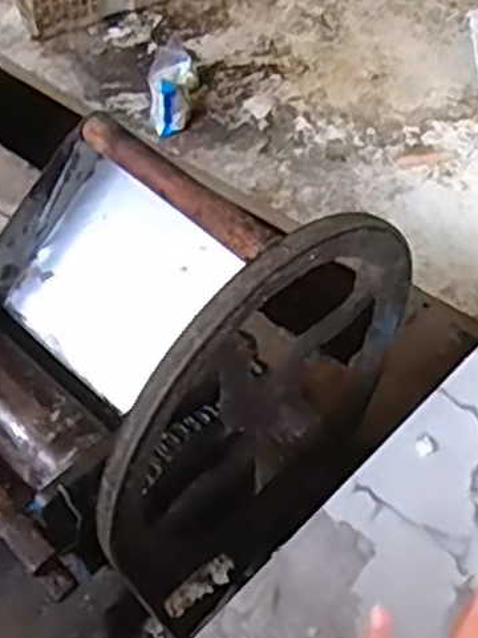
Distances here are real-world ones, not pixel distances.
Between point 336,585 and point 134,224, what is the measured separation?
0.28 metres

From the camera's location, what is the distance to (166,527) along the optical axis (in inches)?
20.12

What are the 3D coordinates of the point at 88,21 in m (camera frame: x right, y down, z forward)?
(-0.220, -0.434, 1.189)

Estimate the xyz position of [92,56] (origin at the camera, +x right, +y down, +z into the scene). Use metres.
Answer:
(-0.208, -0.372, 1.155)

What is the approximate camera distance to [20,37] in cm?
117.8

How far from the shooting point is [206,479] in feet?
1.70

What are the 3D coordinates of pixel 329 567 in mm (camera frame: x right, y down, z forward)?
(48, 132, 455)

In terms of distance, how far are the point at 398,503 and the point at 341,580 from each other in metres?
0.06

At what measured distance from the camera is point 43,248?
58.3cm

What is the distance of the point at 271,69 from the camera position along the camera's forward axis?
1134mm

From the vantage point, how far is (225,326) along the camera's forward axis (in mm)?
409

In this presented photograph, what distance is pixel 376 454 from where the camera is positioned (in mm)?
501

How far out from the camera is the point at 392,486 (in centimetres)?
48.7

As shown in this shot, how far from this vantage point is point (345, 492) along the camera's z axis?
486 millimetres

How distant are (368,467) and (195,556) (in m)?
0.21
